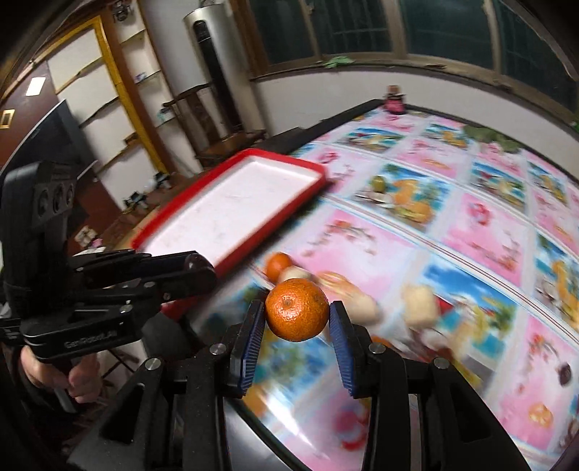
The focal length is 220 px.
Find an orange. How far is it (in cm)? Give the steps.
Position in the image: (296, 306)
Edges: (297, 278), (297, 341)
Span in pixels = 341 − 278 = 63 px
Real span ≈ 3.5 cm
Distance = focal length × real span ÷ span in pixels = 220 × 3.5 ÷ 63 = 12.2 cm
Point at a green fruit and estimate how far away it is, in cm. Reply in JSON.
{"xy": [379, 183], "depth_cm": 29.8}
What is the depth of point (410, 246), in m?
0.23
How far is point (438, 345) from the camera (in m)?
0.16
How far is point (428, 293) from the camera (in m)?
0.17
